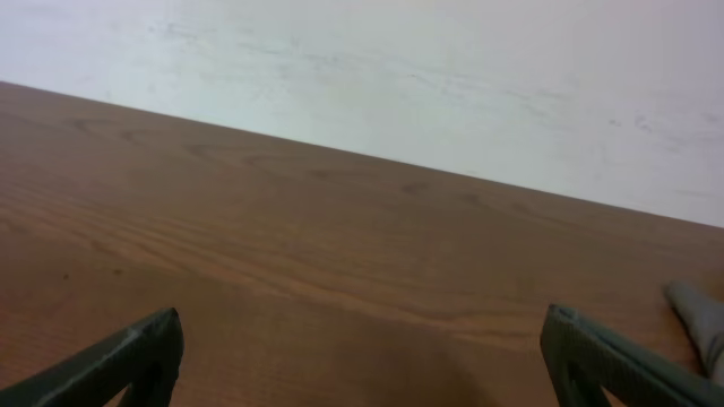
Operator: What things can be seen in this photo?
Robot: A brown wood-grain surface, a pale wall, two dark gripper fingers and part of a grey object at the right edge.
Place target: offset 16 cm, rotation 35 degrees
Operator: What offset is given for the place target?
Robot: 16 cm
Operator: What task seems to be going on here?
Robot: Unclear; the gripper looks empty
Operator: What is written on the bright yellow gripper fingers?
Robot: The gripper fingers are black, not yellow, and no writing can be seen on them.
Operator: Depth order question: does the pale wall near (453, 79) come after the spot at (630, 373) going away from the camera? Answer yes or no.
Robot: Yes
